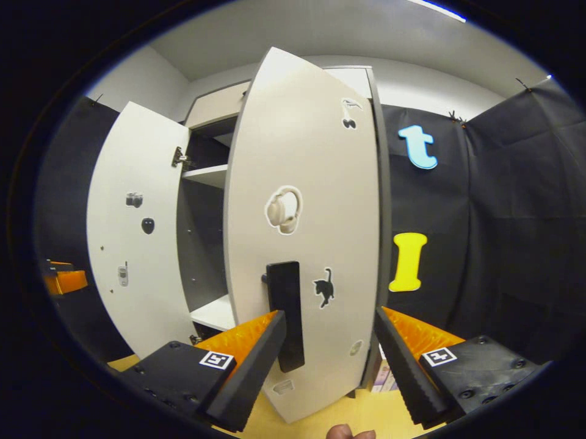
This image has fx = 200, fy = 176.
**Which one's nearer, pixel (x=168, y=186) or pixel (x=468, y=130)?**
Pixel (x=168, y=186)

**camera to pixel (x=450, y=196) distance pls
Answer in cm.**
71 centimetres

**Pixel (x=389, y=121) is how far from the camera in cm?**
81 centimetres

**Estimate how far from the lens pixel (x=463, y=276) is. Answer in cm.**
66 centimetres

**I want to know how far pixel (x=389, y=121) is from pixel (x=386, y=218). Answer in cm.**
84 centimetres

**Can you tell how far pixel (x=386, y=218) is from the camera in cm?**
31 centimetres

